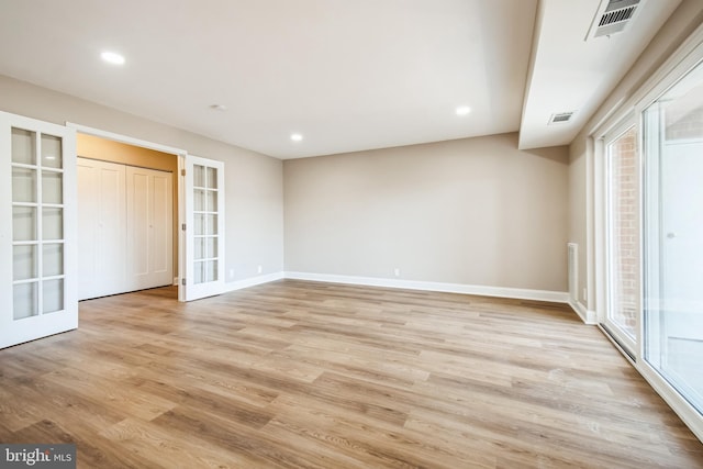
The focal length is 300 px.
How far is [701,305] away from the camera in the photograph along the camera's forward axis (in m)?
1.74

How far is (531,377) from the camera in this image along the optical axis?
2.26 m

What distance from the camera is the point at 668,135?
2.04 metres

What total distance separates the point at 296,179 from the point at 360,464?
18.5ft

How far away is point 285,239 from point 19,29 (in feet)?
15.6

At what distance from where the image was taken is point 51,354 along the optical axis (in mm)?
2684

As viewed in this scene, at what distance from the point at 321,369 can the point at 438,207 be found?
362 centimetres

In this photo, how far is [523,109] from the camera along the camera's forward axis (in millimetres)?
3320

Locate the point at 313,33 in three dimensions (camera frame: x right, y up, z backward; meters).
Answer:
(-0.28, 1.50, -2.25)

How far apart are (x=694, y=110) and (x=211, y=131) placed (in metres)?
5.08

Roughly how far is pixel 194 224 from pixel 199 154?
111 cm

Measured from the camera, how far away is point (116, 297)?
16.1 feet

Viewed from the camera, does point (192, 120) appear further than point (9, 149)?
Yes

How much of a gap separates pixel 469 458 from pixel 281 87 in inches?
133

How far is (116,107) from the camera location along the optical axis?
3.63m

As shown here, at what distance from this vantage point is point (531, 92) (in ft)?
8.80

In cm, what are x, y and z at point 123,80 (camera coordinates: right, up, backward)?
(-224, 151, -297)

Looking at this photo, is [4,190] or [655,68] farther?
[4,190]

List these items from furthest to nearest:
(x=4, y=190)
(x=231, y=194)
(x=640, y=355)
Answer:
(x=231, y=194) → (x=4, y=190) → (x=640, y=355)

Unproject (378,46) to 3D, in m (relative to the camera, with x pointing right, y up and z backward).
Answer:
(0.21, 1.50, -2.42)

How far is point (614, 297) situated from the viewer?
3.25 meters

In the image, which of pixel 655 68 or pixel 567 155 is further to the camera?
pixel 567 155

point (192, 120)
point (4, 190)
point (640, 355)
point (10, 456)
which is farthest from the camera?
point (192, 120)
